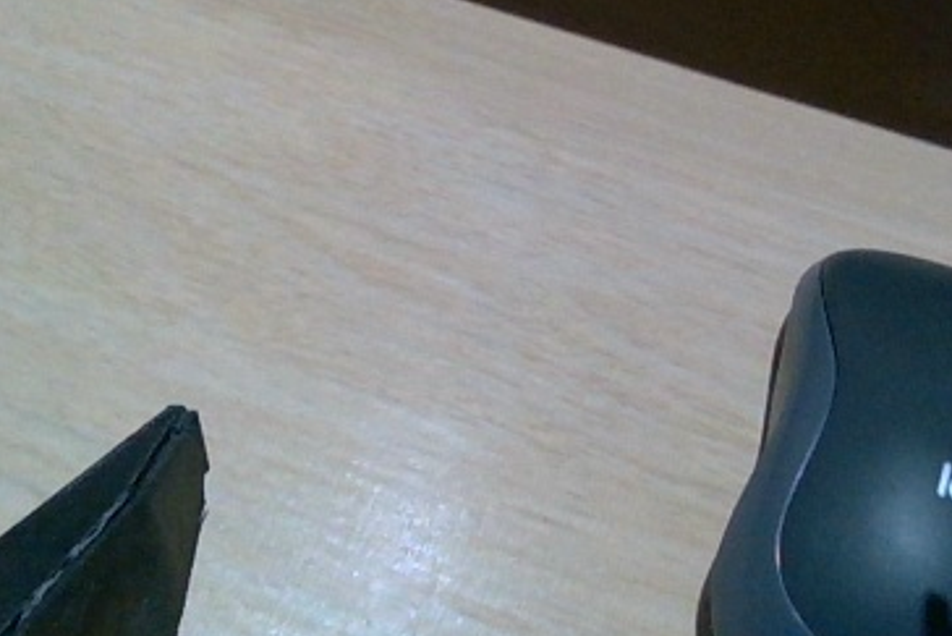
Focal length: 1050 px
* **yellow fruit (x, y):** No yellow fruit in view.
* **the mouse located at 924,530 left/right of gripper:** Right.
